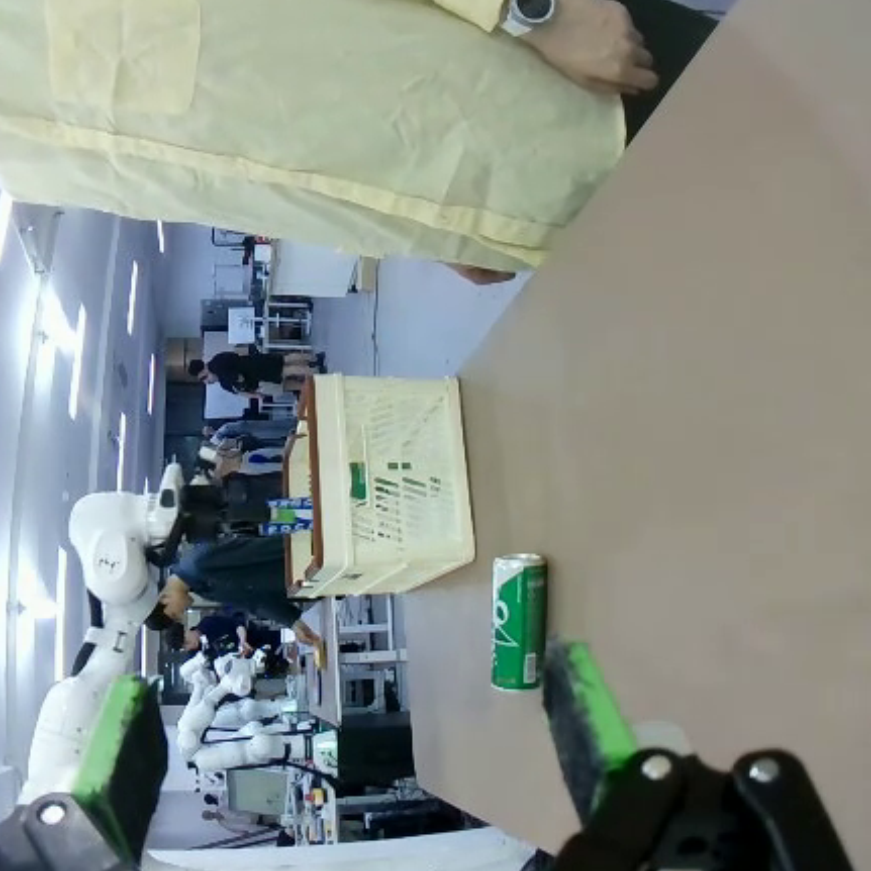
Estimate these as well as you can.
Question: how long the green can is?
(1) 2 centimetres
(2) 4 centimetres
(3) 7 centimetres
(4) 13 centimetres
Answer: 4

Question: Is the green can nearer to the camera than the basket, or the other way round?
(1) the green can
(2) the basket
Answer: 1

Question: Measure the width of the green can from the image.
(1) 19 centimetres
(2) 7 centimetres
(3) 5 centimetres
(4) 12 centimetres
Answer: 3

